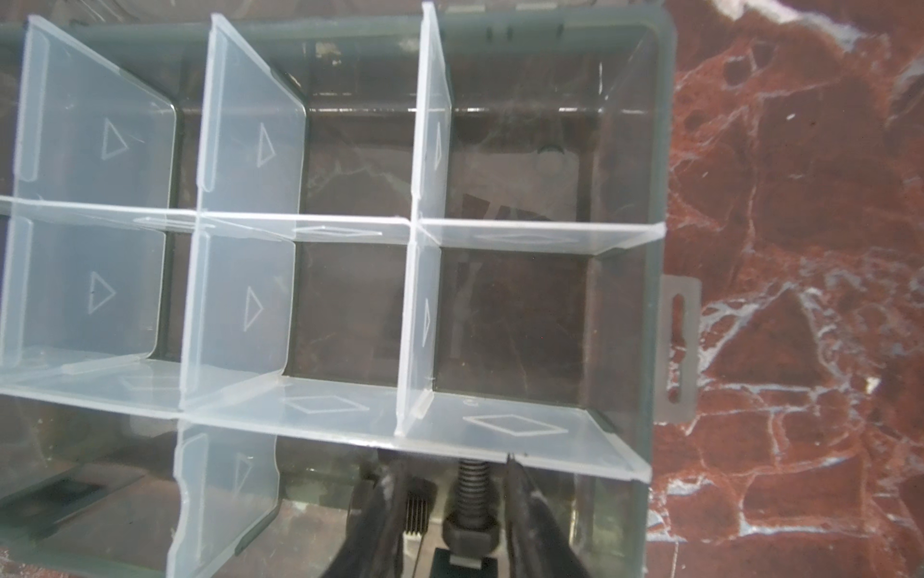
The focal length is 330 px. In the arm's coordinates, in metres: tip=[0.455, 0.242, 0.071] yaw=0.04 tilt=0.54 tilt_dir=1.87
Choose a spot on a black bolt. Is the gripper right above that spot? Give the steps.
Black bolt: pixel (469, 500)
Going straight down, the gripper lands at: (465, 414)
Error right in the picture ≈ 0.003 m
Error up in the picture ≈ -0.029 m
Picture right, in the arm's axes = (cos(yaw), sin(yaw)) = (cos(0.04), sin(0.04)) = (0.999, 0.040)
Picture up, in the arm's axes = (-sin(yaw), cos(yaw)) = (-0.040, 0.999)
Move = error right × picture right + error up × picture up = 0.003 × (0.999, 0.040) + (-0.029) × (-0.040, 0.999) = (0.004, -0.029) m
Goal = tip + move = (0.455, 0.242) + (0.004, -0.029) = (0.459, 0.213) m
Length of the move = √(0.004² + (-0.029)²) = 0.029 m
Lined up (within 0.02 m)? 0.029 ≥ 0.02, so no
